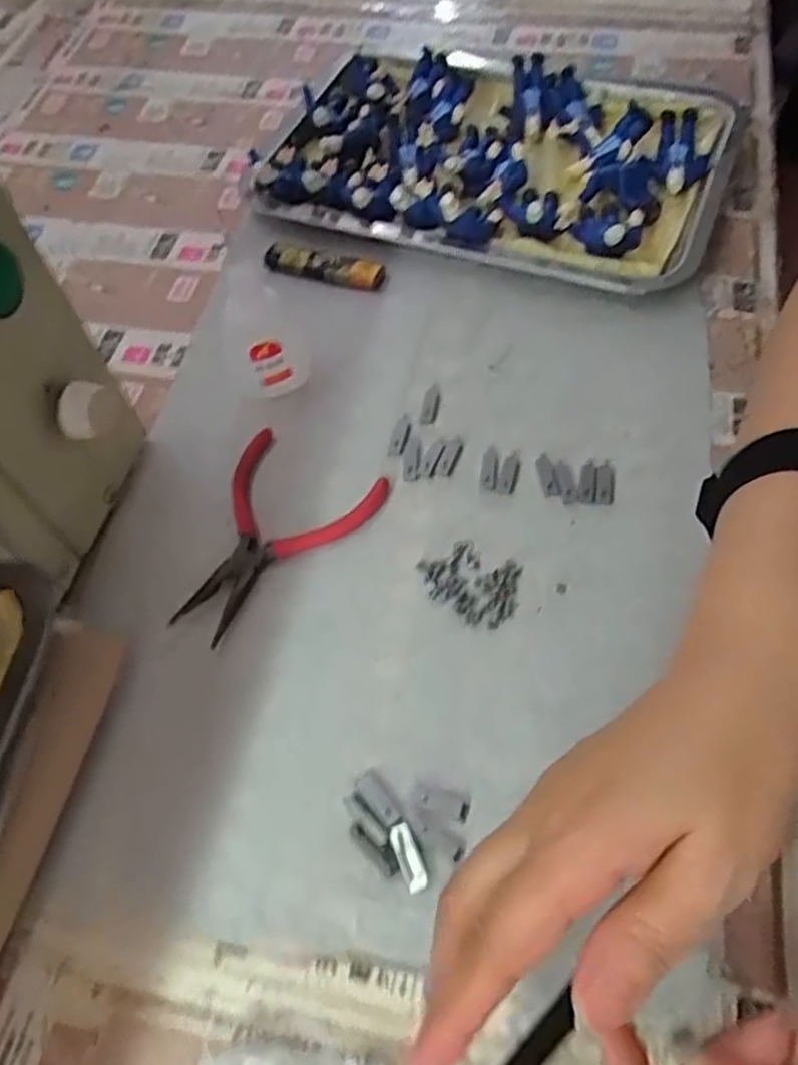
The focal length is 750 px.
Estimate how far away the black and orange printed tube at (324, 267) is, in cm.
48.9
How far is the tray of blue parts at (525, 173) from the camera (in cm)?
52.2
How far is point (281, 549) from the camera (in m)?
0.38
